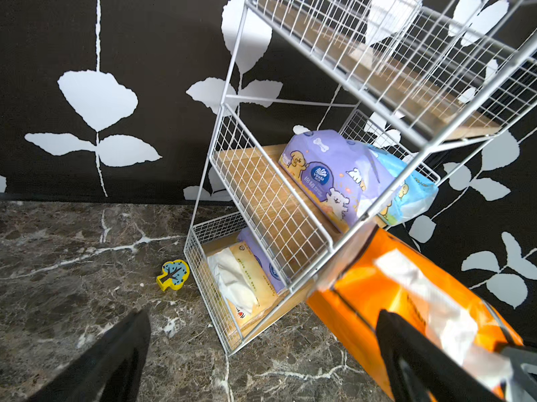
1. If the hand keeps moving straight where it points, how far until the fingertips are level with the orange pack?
7.6 cm
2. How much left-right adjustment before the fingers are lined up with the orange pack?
7.2 cm right
